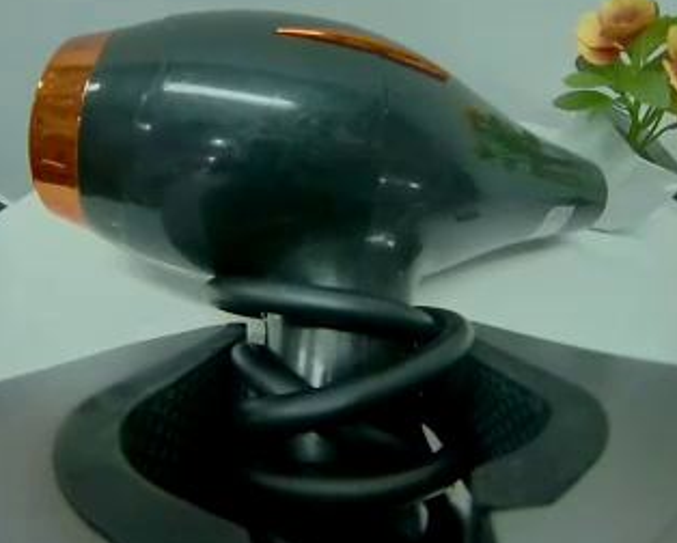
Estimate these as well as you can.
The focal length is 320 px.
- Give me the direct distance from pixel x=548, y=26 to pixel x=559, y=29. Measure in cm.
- 1.1 centimeters
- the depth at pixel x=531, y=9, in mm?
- 192 millimeters
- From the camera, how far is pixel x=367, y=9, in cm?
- 21.9 centimeters
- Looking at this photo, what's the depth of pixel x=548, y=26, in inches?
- 7.9 inches
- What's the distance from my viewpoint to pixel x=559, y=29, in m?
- 0.201 meters
